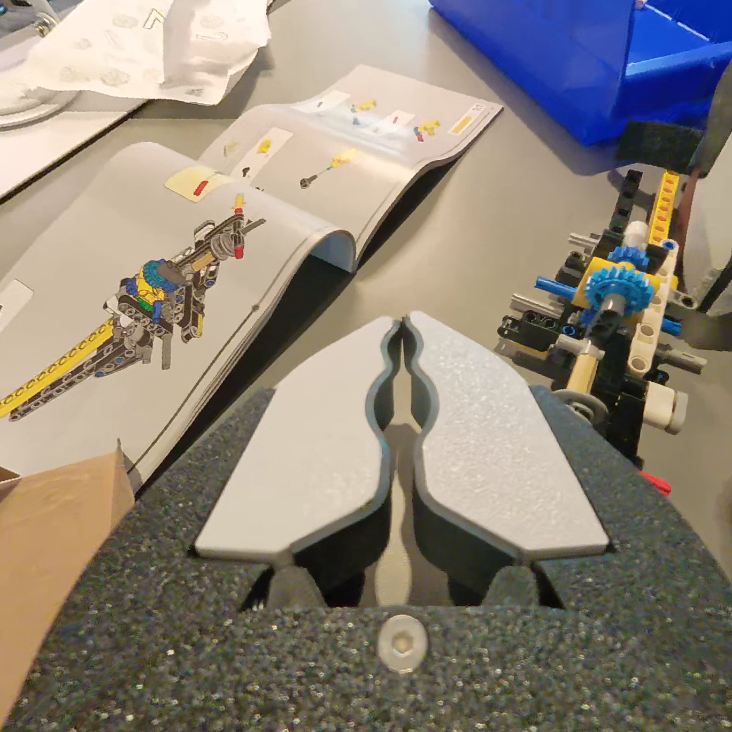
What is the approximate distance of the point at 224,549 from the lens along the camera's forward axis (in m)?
0.067

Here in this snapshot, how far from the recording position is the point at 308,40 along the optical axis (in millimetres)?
376

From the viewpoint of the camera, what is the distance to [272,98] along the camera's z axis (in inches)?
12.87

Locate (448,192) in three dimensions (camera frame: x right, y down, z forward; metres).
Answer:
(0.053, -0.108, 0.255)

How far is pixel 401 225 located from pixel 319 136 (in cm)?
7.7

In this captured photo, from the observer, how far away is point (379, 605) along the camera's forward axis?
0.147m

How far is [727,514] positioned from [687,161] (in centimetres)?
17.5

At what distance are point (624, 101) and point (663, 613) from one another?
10.83 inches

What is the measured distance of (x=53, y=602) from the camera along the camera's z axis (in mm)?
154

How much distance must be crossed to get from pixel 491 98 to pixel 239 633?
0.362m

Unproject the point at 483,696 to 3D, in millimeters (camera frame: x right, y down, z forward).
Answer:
(13, 35, 46)

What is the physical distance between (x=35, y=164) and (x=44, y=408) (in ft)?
0.632

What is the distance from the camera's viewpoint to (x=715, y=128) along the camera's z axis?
0.164m

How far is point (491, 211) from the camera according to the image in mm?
242

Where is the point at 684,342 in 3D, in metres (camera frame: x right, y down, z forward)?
(0.150, -0.012, 0.186)

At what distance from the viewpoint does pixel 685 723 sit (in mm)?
42

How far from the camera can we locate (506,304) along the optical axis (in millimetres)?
207
